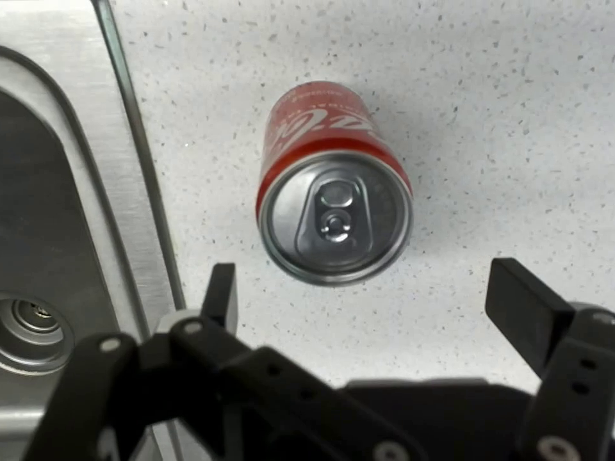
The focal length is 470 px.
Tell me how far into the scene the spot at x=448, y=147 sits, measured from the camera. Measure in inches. 11.0 inches from the camera.
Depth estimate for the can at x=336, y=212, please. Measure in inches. I'd estimate 6.5 inches.
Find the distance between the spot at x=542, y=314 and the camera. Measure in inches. 5.2 inches from the camera.
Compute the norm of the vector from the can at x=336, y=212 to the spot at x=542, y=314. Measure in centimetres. approx 6.9 centimetres
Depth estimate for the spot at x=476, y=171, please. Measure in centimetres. It's roughly 28.7 centimetres from the lens.
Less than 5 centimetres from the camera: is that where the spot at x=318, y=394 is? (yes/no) No.
